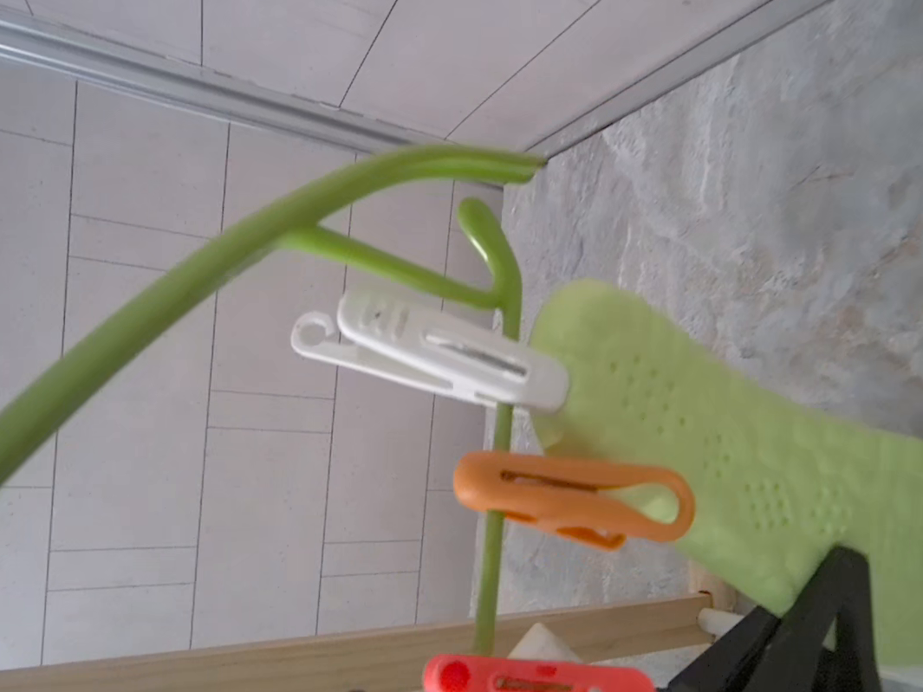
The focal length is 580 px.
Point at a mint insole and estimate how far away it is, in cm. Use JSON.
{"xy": [799, 480], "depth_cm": 19.1}
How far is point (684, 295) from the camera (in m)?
0.43
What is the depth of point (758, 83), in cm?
38.2
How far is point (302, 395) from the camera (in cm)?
67.3
